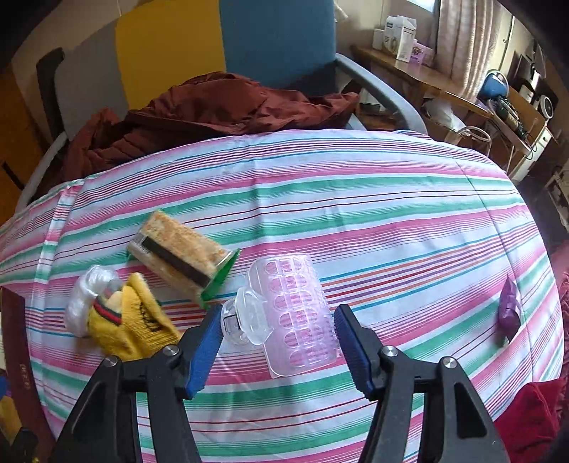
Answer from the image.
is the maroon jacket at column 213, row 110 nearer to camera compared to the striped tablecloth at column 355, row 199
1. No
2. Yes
1. No
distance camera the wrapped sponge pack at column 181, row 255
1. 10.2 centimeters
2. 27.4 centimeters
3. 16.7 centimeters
3. 16.7 centimeters
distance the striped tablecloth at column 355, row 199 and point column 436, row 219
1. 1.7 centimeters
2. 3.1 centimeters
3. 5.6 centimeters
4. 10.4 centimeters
4. 10.4 centimeters
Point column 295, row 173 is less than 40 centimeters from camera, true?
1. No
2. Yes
2. Yes
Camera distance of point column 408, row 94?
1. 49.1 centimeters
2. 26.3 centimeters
1. 49.1 centimeters
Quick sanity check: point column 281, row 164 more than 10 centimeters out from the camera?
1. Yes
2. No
1. Yes
